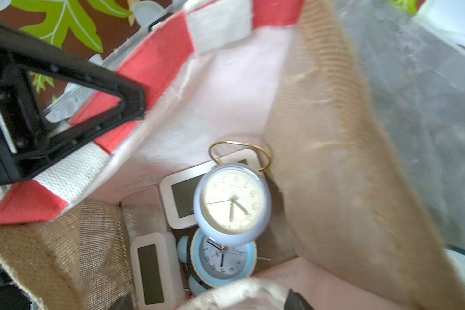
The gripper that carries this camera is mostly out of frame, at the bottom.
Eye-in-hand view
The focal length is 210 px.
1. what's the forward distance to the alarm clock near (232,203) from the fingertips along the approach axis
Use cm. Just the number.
13.5
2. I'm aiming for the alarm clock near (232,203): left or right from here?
right
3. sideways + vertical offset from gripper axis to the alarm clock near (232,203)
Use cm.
right 2.9, down 2.9
